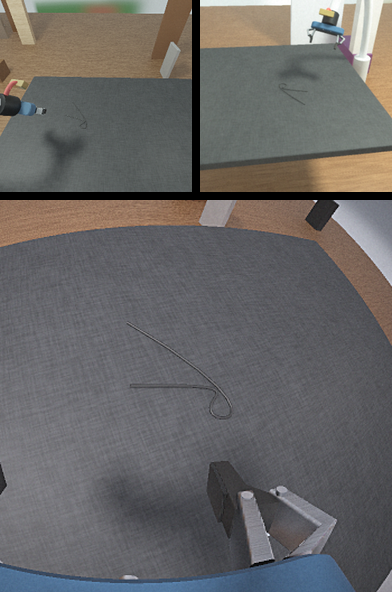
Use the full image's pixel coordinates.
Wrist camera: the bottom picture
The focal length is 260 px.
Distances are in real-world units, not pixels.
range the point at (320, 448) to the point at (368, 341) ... 16.8 in
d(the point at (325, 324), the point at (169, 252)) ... 15.2 in
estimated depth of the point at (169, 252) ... 17.7 in
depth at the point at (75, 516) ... 9.4 in
